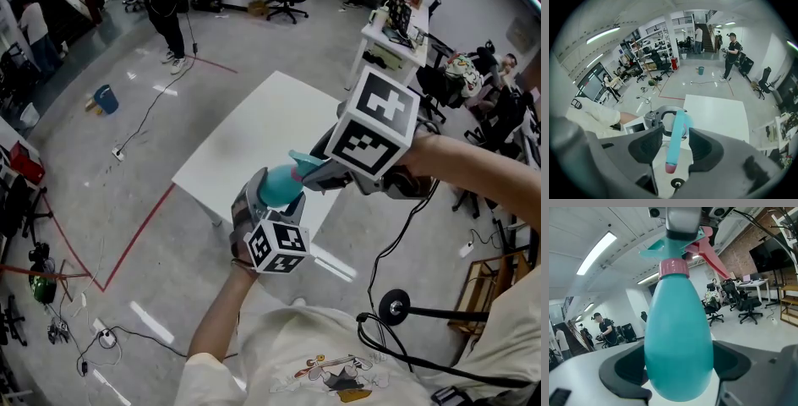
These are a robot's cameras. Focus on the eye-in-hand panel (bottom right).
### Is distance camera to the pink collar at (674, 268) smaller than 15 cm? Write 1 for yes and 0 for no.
1

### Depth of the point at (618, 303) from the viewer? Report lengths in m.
It's roughly 3.388 m from the lens.

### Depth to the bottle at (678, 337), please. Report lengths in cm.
5.7 cm from the camera.

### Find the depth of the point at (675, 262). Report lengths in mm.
66 mm or so.

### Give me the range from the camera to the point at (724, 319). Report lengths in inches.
Looks like 93.5 in.

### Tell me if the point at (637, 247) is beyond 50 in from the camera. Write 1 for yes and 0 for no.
1

